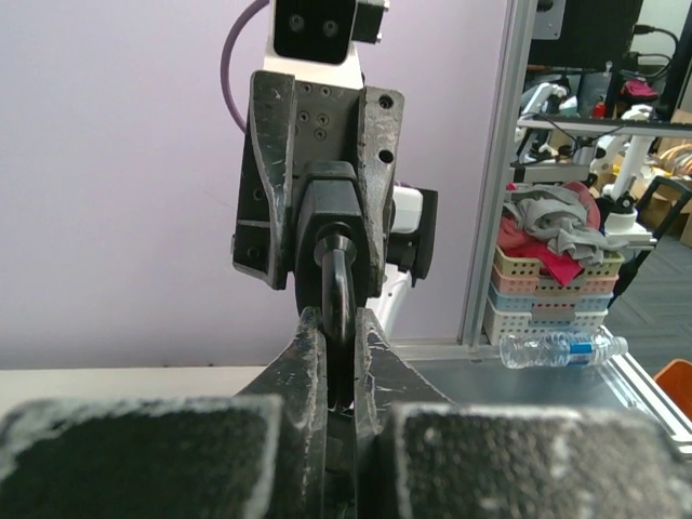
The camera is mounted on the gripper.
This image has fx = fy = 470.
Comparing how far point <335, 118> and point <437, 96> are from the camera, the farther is point <437, 96>.
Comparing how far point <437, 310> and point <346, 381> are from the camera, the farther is point <437, 310>.
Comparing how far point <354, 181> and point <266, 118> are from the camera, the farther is point <266, 118>.
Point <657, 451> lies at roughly 32 millimetres from the camera.
